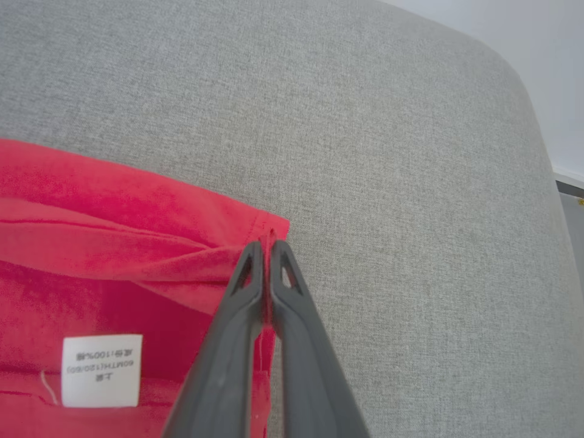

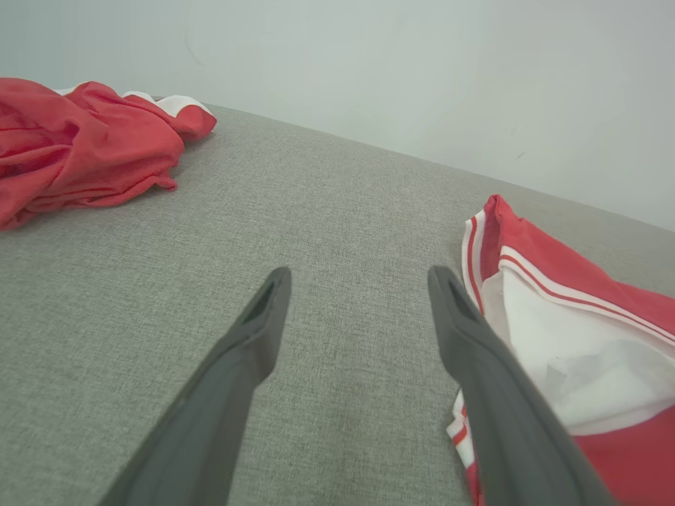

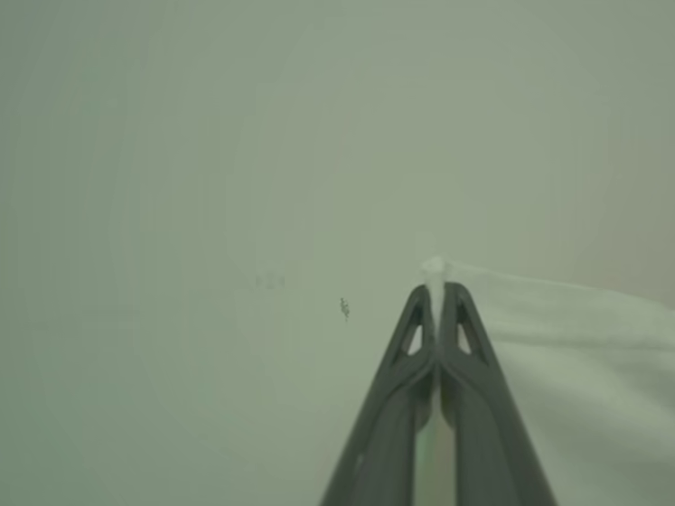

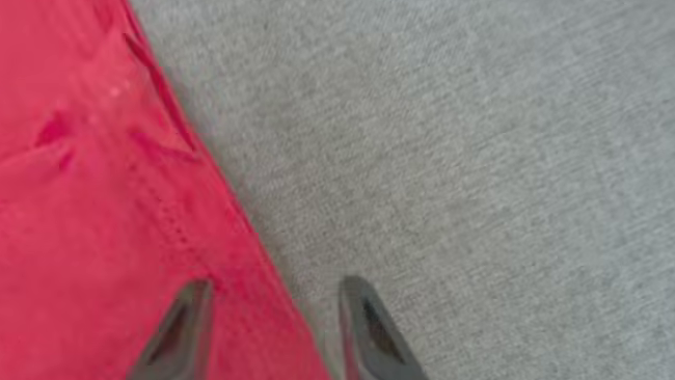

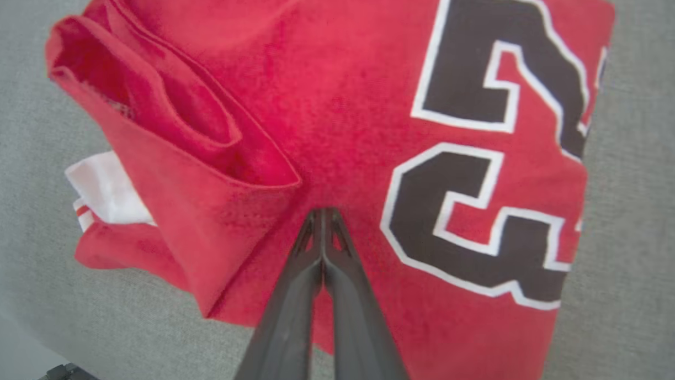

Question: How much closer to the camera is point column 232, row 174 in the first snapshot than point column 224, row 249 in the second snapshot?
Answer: 5.1 centimeters

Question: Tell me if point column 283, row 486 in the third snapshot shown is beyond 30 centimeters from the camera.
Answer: No

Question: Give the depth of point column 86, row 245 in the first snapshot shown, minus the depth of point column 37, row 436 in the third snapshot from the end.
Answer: -6.7 centimeters

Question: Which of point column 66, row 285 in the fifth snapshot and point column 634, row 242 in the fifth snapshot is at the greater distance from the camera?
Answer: Point column 66, row 285 in the fifth snapshot

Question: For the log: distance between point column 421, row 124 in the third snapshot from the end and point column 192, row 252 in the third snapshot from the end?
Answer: 12.5 centimeters

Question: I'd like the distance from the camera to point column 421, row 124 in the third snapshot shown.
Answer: 22.5 centimeters

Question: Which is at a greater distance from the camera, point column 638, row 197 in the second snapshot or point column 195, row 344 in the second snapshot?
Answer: Point column 638, row 197 in the second snapshot

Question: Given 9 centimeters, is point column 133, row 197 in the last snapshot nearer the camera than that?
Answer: No

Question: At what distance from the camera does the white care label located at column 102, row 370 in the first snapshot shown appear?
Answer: 11.0 centimeters

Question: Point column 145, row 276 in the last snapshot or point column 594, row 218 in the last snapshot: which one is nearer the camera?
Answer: Point column 594, row 218 in the last snapshot

